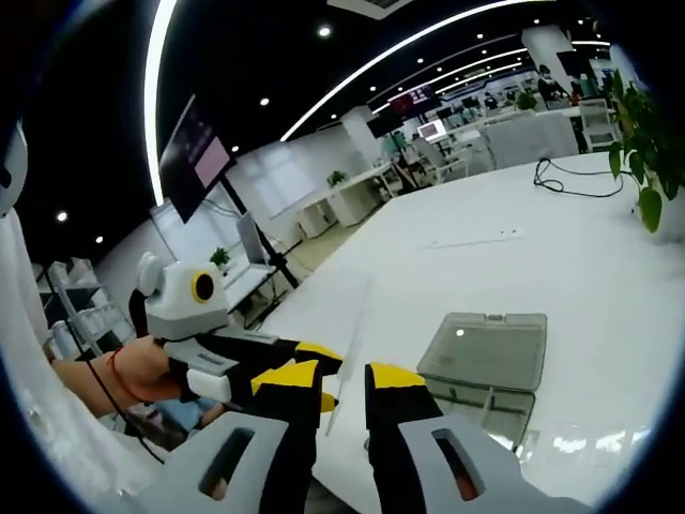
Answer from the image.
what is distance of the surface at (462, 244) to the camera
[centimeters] about 50.7 cm
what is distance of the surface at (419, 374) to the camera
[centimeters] about 24.9 cm
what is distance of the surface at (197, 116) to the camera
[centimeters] about 56.8 cm
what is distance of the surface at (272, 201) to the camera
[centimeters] about 509.5 cm
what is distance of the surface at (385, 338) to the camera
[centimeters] about 39.4 cm
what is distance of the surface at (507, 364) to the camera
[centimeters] about 19.7 cm
